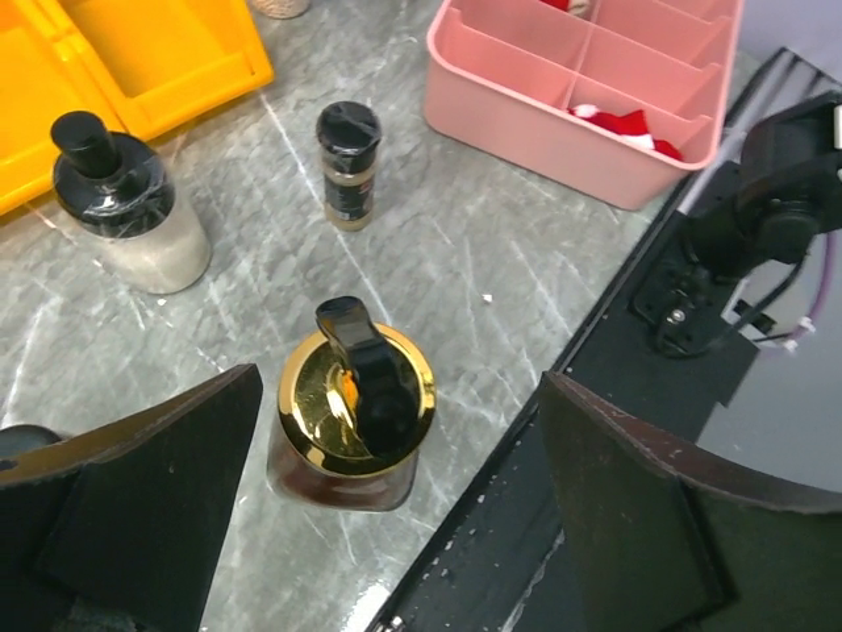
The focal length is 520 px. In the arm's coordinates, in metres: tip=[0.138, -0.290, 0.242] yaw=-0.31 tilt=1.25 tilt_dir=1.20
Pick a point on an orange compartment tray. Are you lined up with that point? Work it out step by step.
Orange compartment tray: pixel (148, 65)
Where the gripper would land if lowered straight down: (353, 457)
Offset right in the picture ≈ -0.190 m
Offset up in the picture ≈ 0.312 m
Picture right, in the arm's axes = (cos(yaw), sin(yaw)) = (cos(-0.31), sin(-0.31)) = (0.952, -0.305)
Picture up, in the arm's axes = (-sin(yaw), cos(yaw)) = (0.305, 0.952)
Move = offset right × picture right + offset up × picture up = -0.190 × (0.952, -0.305) + 0.312 × (0.305, 0.952) = (-0.086, 0.355) m
Target = tip + move = (0.138, -0.290) + (-0.086, 0.355) = (0.052, 0.065) m
Length of the move = √((-0.086)² + 0.355²) = 0.365 m
Lined up (within 0.02 m)? 0.365 ≥ 0.02, so no
